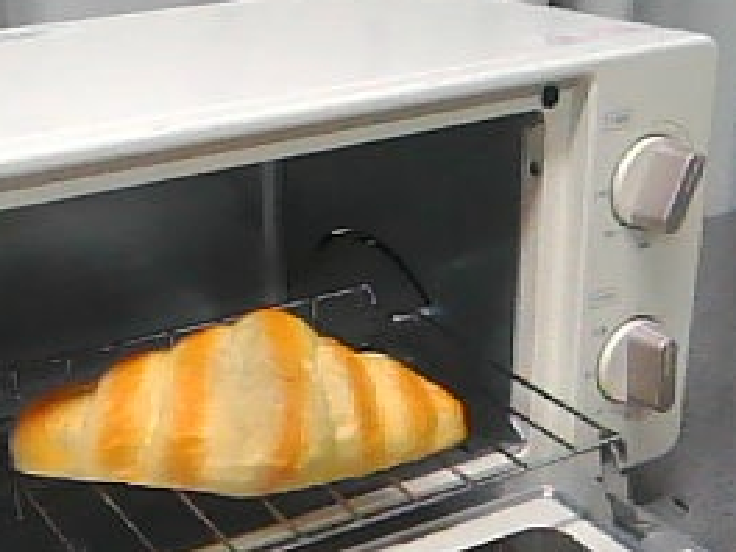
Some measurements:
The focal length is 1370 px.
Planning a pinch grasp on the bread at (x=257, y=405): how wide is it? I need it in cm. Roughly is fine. 6cm
